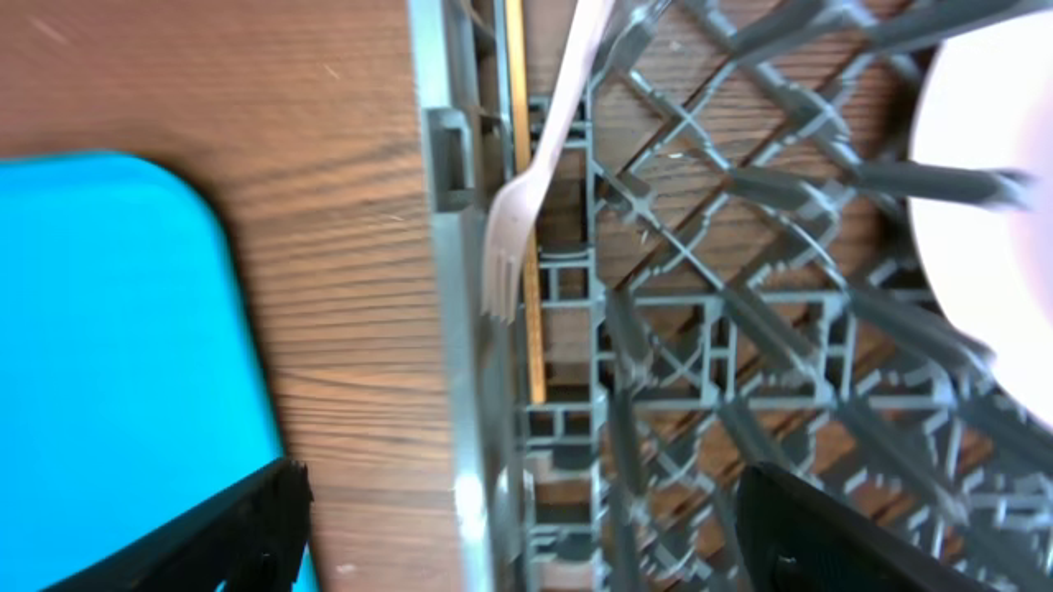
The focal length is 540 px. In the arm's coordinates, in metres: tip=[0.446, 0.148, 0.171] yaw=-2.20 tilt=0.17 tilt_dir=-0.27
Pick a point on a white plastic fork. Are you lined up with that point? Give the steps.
White plastic fork: pixel (535, 165)
Spot straight below the gripper: (545, 284)
Gap right in the picture ≈ -0.003 m
Gap up in the picture ≈ 0.053 m
Picture right, in the arm's axes = (cos(yaw), sin(yaw)) = (cos(-2.20), sin(-2.20)) = (-0.589, -0.808)
Picture up, in the arm's axes = (-sin(yaw), cos(yaw)) = (0.808, -0.589)
Move = gap right × picture right + gap up × picture up = -0.003 × (-0.589, -0.808) + 0.053 × (0.808, -0.589) = (0.045, -0.029) m
Goal = tip + move = (0.446, 0.148) + (0.045, -0.029) = (0.491, 0.119) m
Distance to move = √(0.045² + (-0.029)²) = 0.054 m
Lined up (within 0.02 m)? 0.054 ≥ 0.02, so no
